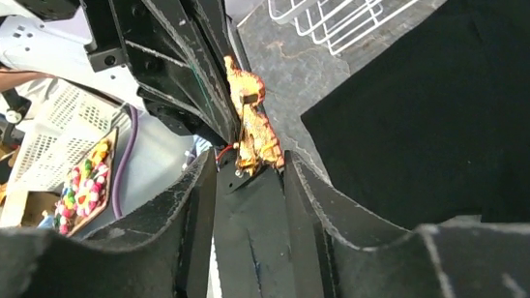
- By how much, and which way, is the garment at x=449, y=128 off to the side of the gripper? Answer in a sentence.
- Seen from the wrist camera, the garment at x=449, y=128 is offset from the fingertips by 7 in right.
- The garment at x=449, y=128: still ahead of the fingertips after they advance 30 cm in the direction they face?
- No
